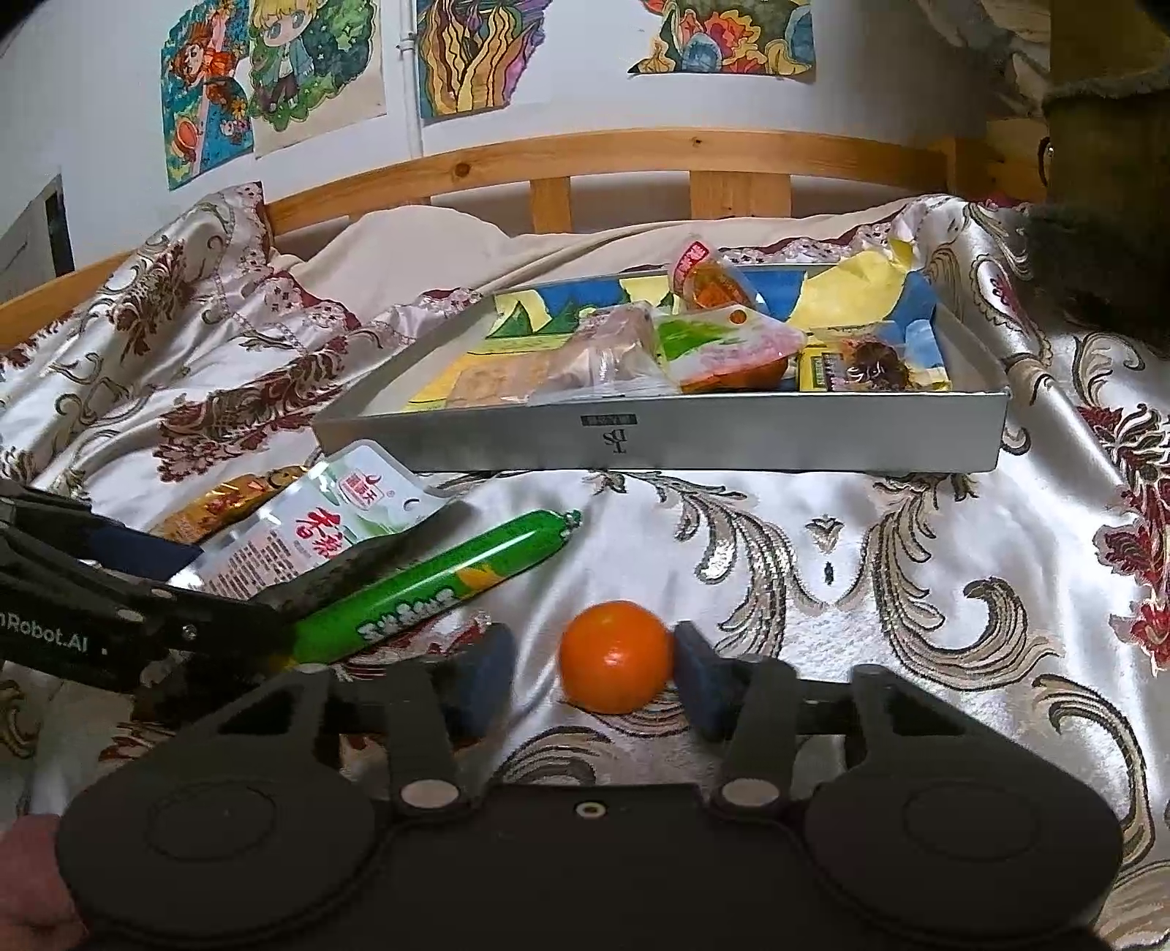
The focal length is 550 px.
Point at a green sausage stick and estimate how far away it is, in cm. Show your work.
Location: (439, 586)
Edges: (425, 560), (447, 609)
Size in pixels = sqrt((447 - 425)^2 + (609 - 560)^2) = 54 px
Physical size: about 1.9 cm
Depth = focal length * physical size / size in pixels = 550 * 1.9 / 54 = 19.4 cm
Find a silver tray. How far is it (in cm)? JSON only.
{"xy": [659, 440], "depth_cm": 22.4}
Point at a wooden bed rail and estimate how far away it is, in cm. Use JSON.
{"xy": [622, 154], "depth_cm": 54.1}
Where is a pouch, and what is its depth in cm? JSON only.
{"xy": [322, 527], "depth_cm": 21.4}
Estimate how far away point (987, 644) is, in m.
0.137
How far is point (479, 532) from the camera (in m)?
0.211
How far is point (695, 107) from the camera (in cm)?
54.4
